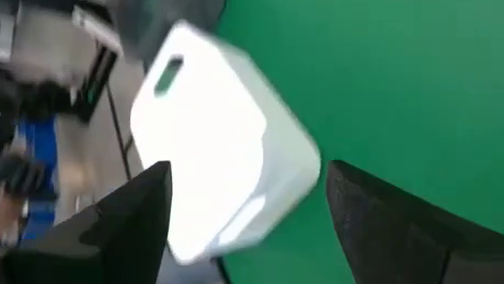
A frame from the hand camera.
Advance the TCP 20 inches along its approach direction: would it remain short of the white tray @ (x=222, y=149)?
no
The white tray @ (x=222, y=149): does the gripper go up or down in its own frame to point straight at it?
down
